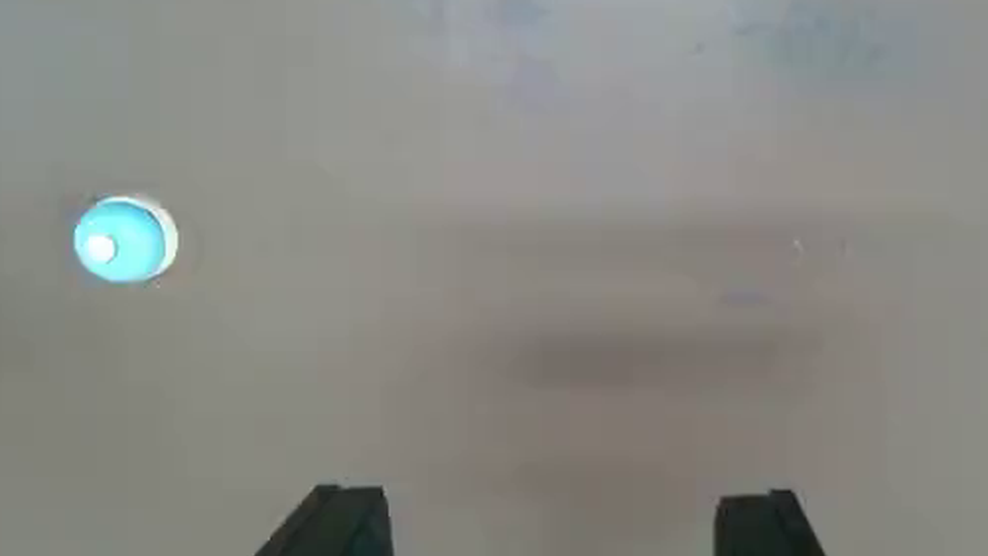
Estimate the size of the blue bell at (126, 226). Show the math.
Physical size ~ 6.2 cm
Edge pixels: (126, 196), (126, 282)
Size in the image = 282 - 196 = 86 px
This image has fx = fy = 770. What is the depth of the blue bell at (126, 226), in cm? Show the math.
Distance from the camera = focal length * physical size / size in the image = 770 * 6.2 / 86 = 55.5 cm
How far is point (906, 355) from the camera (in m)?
0.588
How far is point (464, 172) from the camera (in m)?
0.551
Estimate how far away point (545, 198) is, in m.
0.556
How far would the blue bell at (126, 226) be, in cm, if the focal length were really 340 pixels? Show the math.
Distance from the camera = focal length * physical size / size in the image = 340 * 6.2 / 86 = 24.5 cm
